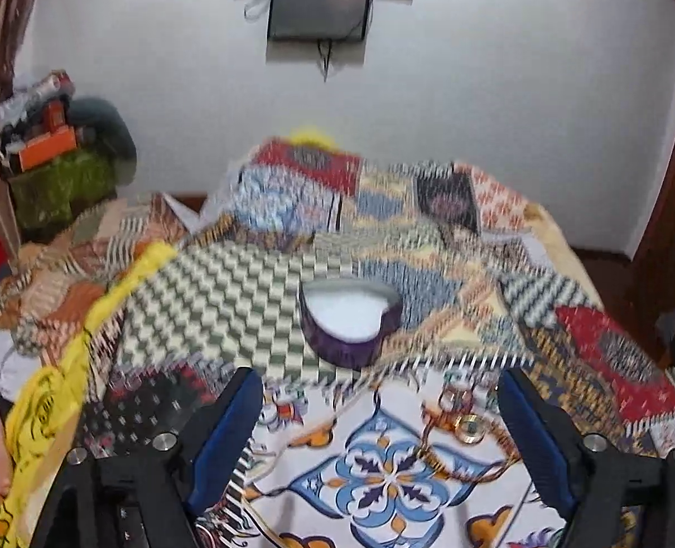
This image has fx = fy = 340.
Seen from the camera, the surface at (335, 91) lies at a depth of 132 cm.
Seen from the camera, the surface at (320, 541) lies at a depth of 14 cm.
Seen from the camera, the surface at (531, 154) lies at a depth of 142 cm.
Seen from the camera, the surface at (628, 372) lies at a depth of 28 cm.
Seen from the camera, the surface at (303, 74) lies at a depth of 128 cm.
